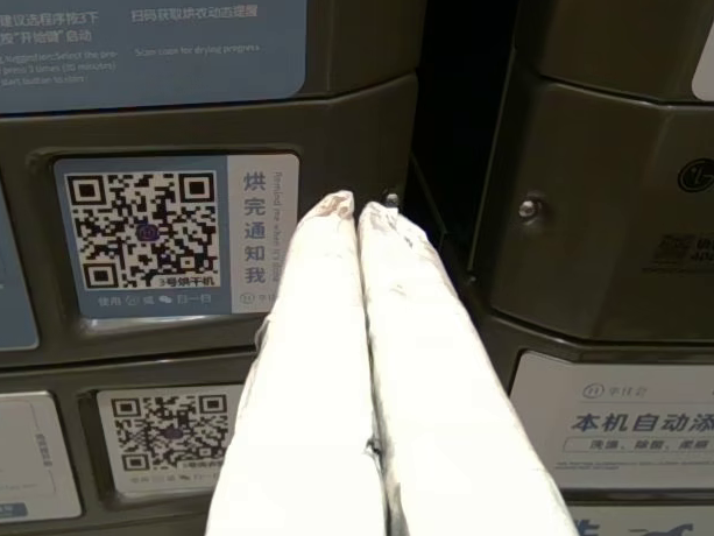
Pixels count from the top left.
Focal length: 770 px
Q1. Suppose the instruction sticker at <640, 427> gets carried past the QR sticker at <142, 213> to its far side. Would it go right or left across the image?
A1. Left.

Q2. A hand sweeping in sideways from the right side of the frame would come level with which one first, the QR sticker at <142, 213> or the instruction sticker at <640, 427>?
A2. The instruction sticker.

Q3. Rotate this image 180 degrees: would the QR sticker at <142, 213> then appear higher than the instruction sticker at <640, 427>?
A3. No.

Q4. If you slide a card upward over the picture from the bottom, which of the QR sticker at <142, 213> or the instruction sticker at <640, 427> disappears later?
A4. The QR sticker.

